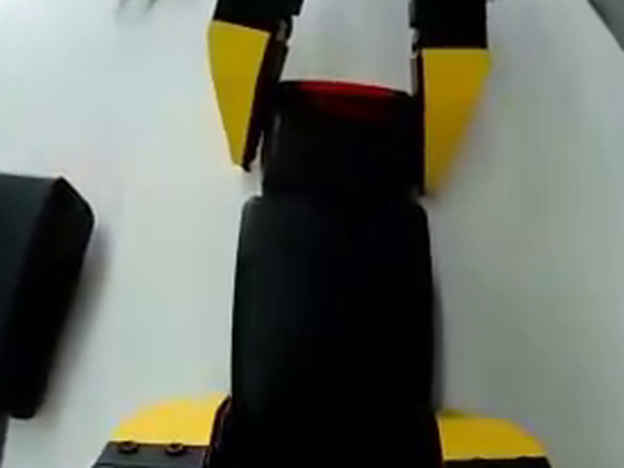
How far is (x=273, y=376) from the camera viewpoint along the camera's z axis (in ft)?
0.345

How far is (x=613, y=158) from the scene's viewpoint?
0.173 metres

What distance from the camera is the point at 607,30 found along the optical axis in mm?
218

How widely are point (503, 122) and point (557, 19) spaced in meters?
0.099

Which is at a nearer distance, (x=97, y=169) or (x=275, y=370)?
(x=275, y=370)

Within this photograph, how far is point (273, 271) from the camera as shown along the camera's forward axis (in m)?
0.114

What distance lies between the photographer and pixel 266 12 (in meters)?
0.138

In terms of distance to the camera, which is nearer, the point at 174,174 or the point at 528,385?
the point at 528,385

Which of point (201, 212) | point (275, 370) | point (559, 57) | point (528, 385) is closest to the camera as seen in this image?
point (275, 370)

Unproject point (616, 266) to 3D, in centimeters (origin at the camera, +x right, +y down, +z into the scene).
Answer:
(11.0, 1.5, 14.9)

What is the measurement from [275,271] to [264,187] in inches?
1.53

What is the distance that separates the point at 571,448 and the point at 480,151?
112 mm

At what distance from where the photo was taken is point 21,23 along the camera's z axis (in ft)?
0.688

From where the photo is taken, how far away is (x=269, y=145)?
15.0 centimetres

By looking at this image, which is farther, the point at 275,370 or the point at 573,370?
the point at 573,370

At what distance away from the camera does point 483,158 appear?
0.558 feet

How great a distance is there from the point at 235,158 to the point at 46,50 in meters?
0.129

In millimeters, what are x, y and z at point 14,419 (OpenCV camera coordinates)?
(-92, 61, 121)

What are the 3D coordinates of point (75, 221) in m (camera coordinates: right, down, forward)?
(-0.075, -0.002, 0.139)

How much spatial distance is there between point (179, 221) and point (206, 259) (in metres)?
0.017

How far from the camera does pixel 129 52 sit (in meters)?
0.195

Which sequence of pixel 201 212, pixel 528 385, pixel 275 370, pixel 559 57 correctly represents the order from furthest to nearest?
pixel 559 57
pixel 201 212
pixel 528 385
pixel 275 370

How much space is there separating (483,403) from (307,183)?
0.275 feet
